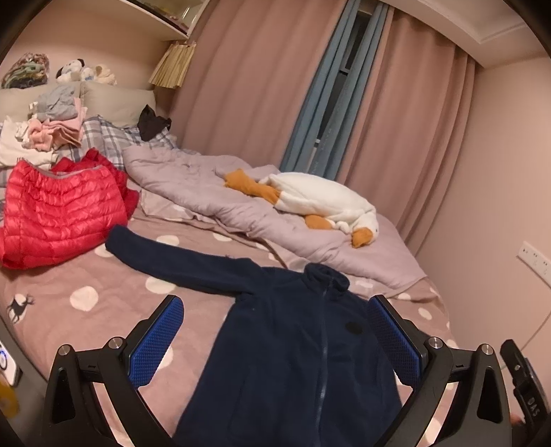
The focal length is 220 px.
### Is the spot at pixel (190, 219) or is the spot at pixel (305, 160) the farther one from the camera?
spot at pixel (305, 160)

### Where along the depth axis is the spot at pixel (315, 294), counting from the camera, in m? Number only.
0.564

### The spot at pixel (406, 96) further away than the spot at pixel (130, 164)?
yes

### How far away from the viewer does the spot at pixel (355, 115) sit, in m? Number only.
1.293

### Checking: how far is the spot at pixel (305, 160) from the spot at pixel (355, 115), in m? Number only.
0.484

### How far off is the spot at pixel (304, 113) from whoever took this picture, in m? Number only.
1.352

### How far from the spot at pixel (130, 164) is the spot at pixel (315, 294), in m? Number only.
0.971

